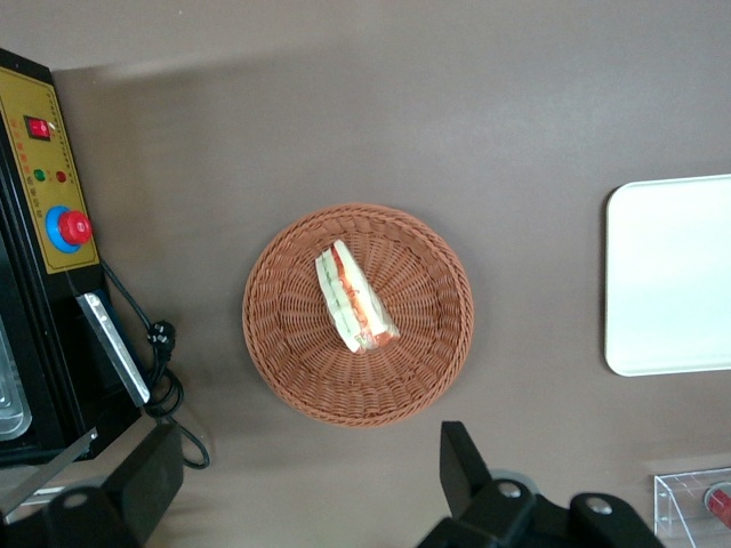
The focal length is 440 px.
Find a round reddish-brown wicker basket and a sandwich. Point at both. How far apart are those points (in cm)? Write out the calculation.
Round reddish-brown wicker basket: at (286, 354), depth ~ 60.9 cm
Sandwich: at (354, 300), depth ~ 51.5 cm
Offset in the image plane ~ 12.5 cm
Depth offset = 60.9 - 51.5 = 9.4 cm
Straight-line distance = sqrt(offset in the image plane**2 + depth offset**2) = sqrt(12.5**2 + 9.4**2) = 15.6 cm
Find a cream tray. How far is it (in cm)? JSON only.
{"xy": [673, 274], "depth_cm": 59.3}
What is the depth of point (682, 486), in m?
0.651
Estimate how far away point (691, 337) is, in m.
0.608
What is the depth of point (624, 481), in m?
0.654
